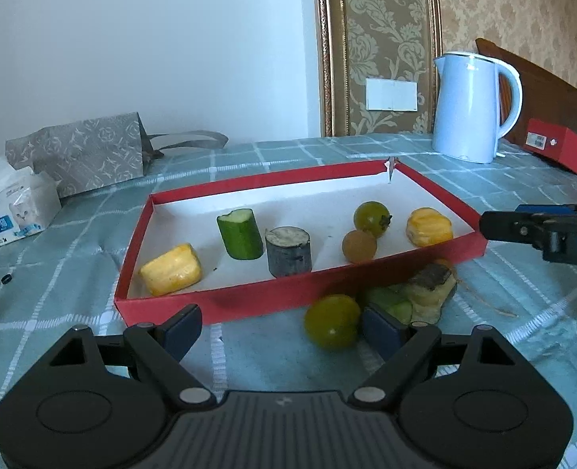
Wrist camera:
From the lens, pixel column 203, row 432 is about 47 millimeters away.
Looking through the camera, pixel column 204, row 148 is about 608 millimeters away.
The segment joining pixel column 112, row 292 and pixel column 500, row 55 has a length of 1276 millimeters.
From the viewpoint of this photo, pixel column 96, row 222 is 342 millimeters away.
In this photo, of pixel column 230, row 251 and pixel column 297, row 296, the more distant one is pixel column 230, row 251.
